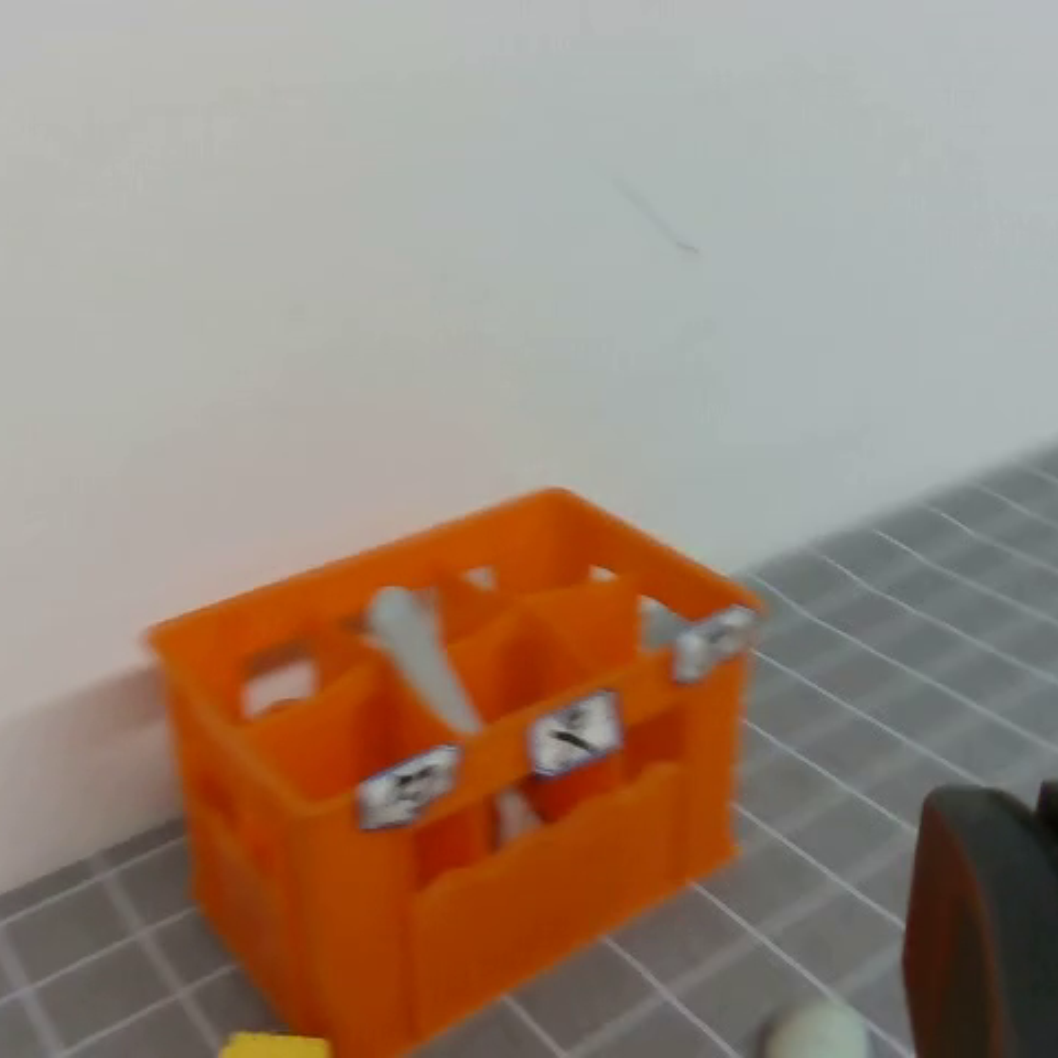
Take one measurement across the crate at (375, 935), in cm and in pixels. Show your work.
Actual size ~ 23.1 cm
Edges: (195, 867), (744, 675)
Size in the image = sqrt((744 - 195)**2 + (867 - 675)**2) = 582 px
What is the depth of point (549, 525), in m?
0.603
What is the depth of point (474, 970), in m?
0.500
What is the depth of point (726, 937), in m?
0.515
